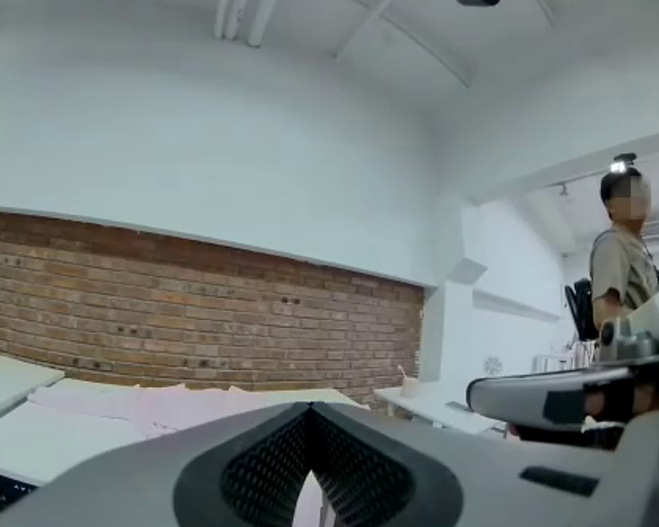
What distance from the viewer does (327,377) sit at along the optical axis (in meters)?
0.887

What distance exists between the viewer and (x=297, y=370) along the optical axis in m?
0.817

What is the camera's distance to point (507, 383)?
0.400ft

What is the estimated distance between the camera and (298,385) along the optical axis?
814mm

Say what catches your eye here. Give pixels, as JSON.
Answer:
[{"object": "brick wall", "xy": [118, 297]}, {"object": "bystander", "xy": [620, 265]}]

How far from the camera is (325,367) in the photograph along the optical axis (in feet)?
2.909

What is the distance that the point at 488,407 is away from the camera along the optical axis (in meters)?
0.128
